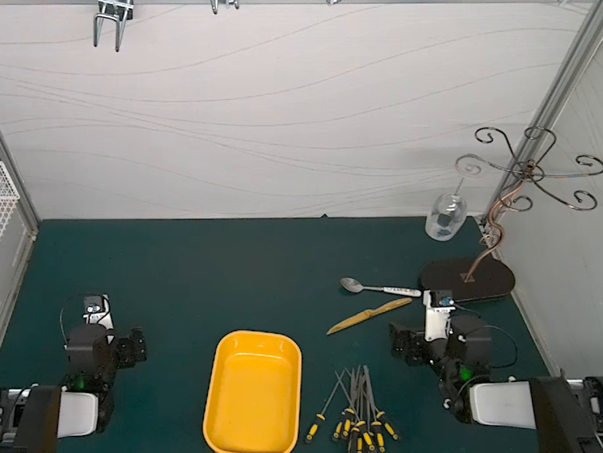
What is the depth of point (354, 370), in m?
0.963
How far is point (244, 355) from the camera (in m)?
0.978
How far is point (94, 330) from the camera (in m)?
0.769
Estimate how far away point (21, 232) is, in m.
1.230
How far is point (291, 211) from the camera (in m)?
1.244
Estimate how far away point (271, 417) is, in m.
0.910
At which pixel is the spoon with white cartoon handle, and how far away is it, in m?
(346, 283), 1.095 m
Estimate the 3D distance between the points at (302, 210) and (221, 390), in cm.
53.8
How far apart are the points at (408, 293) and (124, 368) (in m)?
0.638
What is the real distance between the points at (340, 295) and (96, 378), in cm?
58.9
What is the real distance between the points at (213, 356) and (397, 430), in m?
0.363
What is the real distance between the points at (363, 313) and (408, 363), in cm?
19.0
